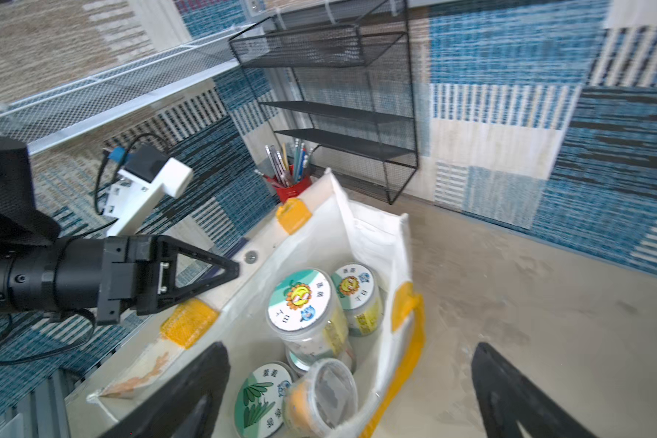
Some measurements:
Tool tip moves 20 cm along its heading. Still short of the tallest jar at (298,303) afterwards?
no
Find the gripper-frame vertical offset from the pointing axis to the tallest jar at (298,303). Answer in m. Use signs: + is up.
-0.12
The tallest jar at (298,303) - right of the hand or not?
no
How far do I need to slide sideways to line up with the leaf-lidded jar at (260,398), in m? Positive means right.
-0.11
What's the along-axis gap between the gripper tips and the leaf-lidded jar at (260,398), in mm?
120
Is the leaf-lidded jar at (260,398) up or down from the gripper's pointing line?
down
